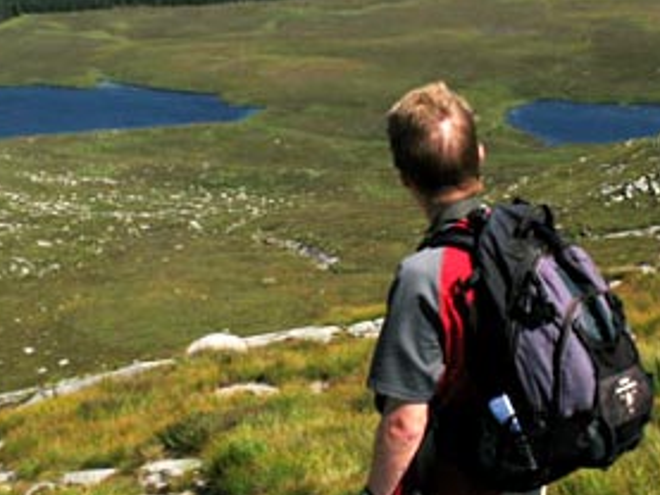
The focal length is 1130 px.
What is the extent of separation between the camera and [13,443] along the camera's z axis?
21.8m

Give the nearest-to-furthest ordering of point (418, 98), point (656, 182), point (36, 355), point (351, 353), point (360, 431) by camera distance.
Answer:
point (418, 98) → point (360, 431) → point (351, 353) → point (36, 355) → point (656, 182)

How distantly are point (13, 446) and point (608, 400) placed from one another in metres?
17.3

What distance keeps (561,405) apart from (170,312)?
5564cm

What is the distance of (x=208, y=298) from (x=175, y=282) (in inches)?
185

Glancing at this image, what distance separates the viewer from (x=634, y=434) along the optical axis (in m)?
6.55

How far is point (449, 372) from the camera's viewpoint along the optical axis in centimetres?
647

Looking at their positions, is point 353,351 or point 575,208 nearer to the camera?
point 353,351

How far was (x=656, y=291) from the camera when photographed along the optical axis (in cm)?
2453

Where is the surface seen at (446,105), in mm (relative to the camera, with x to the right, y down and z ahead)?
(665, -816, 6534)

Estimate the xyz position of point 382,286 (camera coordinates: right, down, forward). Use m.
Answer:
(2.94, 2.24, 65.30)

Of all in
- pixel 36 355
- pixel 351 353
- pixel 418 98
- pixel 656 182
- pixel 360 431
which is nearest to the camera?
pixel 418 98

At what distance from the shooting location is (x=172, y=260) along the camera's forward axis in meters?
75.5

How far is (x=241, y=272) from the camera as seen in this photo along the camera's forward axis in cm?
7107

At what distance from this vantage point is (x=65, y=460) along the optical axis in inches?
780

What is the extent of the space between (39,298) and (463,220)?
61738 millimetres

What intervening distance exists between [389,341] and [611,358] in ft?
4.06

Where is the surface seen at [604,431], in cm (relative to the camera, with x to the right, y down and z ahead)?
(150, 101, 639)

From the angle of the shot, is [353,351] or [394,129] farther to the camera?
[353,351]

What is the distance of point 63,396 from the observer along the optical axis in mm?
26566

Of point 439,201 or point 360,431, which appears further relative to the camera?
point 360,431

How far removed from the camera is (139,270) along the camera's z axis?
7249 centimetres

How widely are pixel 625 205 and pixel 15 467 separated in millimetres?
51219
